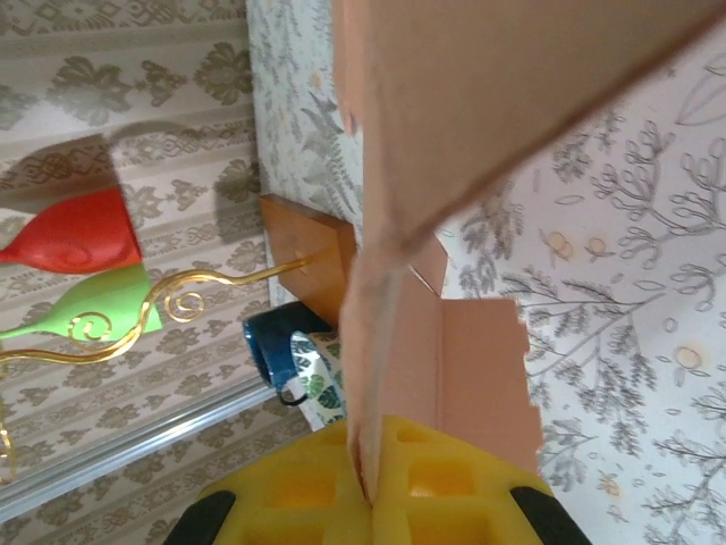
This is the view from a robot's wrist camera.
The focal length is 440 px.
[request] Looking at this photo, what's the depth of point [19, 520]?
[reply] I'd estimate 737mm.
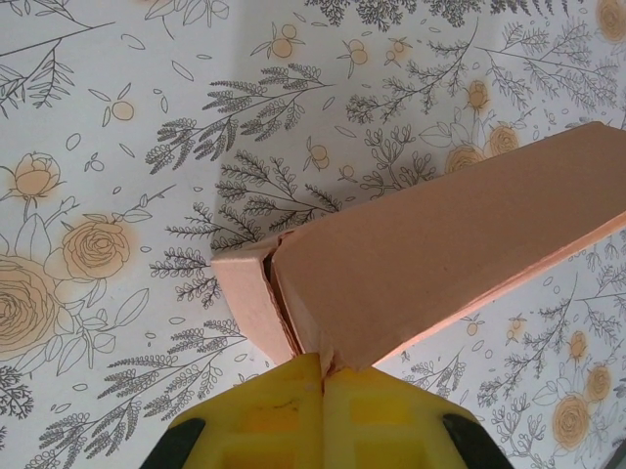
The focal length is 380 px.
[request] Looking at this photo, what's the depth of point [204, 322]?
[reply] I'd estimate 187mm.
